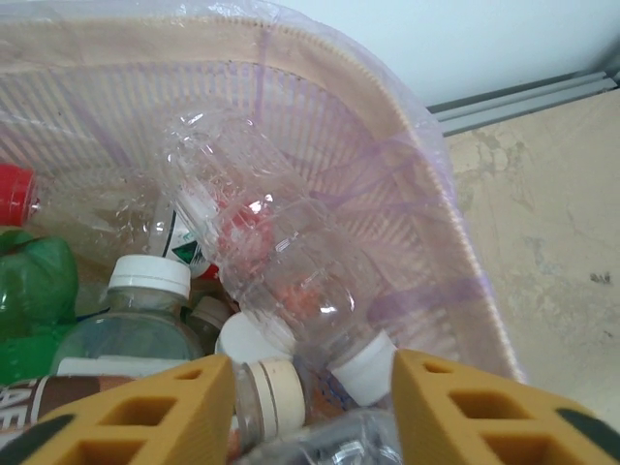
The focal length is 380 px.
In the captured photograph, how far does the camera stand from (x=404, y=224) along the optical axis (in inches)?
6.29

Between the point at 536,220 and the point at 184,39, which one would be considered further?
the point at 536,220

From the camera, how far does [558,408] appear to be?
0.205ft

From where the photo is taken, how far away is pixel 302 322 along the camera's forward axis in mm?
167

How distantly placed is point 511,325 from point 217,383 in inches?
17.94

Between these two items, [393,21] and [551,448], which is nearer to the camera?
[551,448]

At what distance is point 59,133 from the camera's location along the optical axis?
0.198m

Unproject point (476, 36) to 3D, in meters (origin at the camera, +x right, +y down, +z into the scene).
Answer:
(0.248, -0.283, 0.546)

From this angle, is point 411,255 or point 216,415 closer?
point 216,415

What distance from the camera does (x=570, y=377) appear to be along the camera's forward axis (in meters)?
0.421

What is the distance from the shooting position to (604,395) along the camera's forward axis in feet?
1.366

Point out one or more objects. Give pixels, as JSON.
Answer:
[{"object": "green bottle", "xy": [34, 291]}, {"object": "clear bottle", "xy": [280, 262]}]

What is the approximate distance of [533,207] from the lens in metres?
0.525

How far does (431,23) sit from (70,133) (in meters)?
0.466

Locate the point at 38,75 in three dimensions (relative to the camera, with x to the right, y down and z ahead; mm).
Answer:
(-122, -71, 170)

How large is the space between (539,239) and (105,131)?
0.520m

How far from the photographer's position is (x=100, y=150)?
0.217 meters

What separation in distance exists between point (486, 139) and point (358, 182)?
0.475m
